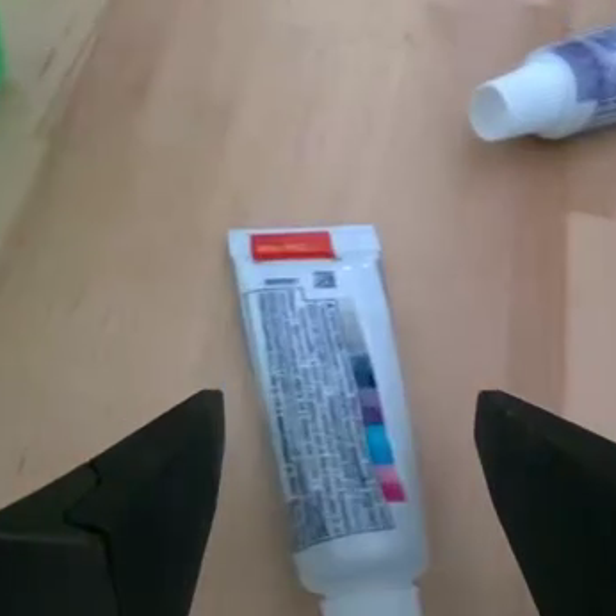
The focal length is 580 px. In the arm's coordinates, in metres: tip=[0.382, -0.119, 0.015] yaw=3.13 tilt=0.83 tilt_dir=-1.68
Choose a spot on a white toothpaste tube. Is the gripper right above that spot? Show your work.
White toothpaste tube: at (324, 422)
Spot straight below the gripper: (349, 430)
Error right in the picture: about -0.005 m
Error up in the picture: about 0.002 m
Picture right, in the arm's axes = (cos(yaw), sin(yaw)) = (cos(3.13), sin(3.13)) = (-1.000, 0.012)
Picture up, in the arm's axes = (-sin(yaw), cos(yaw)) = (-0.012, -1.000)
Move = error right * picture right + error up * picture up = -0.005 * (-1.000, 0.012) + 0.002 * (-0.012, -1.000) = (0.005, -0.002) m
Goal = tip + move = (0.382, -0.119) + (0.005, -0.002) = (0.387, -0.121) m
Length of the move = sqrt(0.005^2 + (-0.002)^2) = 0.005 m
Lined up (within 0.02 m)? 0.005 < 0.02, so yes
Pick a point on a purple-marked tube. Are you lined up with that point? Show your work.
Purple-marked tube: at (615, 75)
Spot straight below the gripper: (349, 430)
Error right in the picture: about 0.073 m
Error up in the picture: about 0.095 m
Picture right, in the arm's axes = (cos(yaw), sin(yaw)) = (cos(3.13), sin(3.13)) = (-1.000, 0.012)
Picture up, in the arm's axes = (-sin(yaw), cos(yaw)) = (-0.012, -1.000)
Move = error right * picture right + error up * picture up = 0.073 * (-1.000, 0.012) + 0.095 * (-0.012, -1.000) = (-0.074, -0.094) m
Goal = tip + move = (0.382, -0.119) + (-0.074, -0.094) = (0.308, -0.213) m
Length of the move = sqrt((-0.074)^2 + (-0.094)^2) = 0.120 m
Lined up (within 0.02 m)? 0.120 >= 0.02, so no
